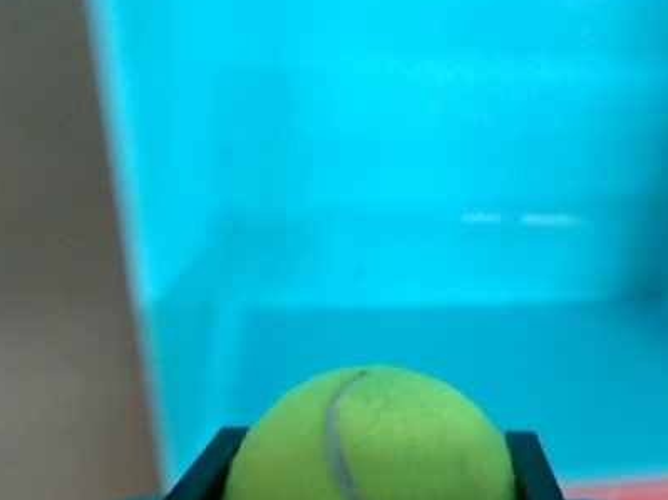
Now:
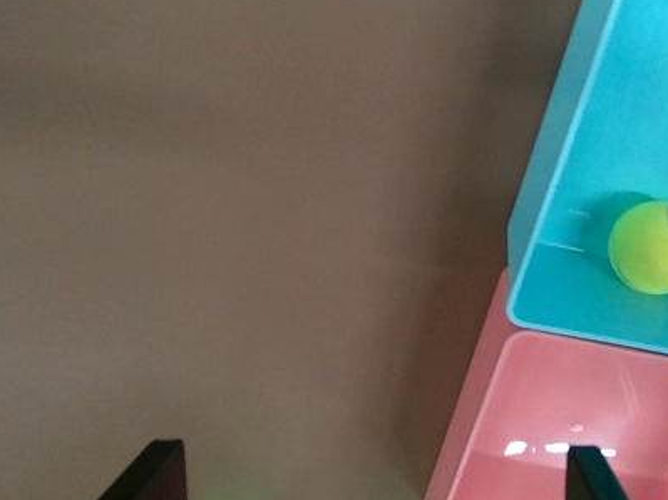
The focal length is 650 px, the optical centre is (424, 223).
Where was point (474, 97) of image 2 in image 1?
[70, 86]
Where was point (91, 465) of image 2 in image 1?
out of view
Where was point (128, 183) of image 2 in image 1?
out of view
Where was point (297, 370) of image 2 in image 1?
out of view
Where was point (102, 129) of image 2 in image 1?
out of view
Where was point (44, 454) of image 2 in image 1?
out of view
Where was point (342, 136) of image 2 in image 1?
out of view
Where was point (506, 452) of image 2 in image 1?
out of view
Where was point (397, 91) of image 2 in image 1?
out of view
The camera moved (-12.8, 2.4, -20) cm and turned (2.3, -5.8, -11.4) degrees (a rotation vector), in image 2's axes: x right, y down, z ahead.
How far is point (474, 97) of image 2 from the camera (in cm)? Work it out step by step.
Same point in image 1: (70, 86)
Lens distortion: small
Corrected for the turn = (70, 86) rotated by (-2.3, 5.8, 11.4) degrees = (183, 61)
Parallax in x = 183 - 474 = -291 px
Pixels from centre = 183 - 424 = -241 px
Depth = (focal length * move right - pixels from centre * move ahead) / parallax = (650 * (-12.8) - (-241) * (-20)) / (-291) = (-8320 - 4820) / (-291) = -13140 / (-291) = 45.2 cm
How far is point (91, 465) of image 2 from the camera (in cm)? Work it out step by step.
Same point in image 1: out of view, so can't triangulate
Depth ~ 61.7 cm
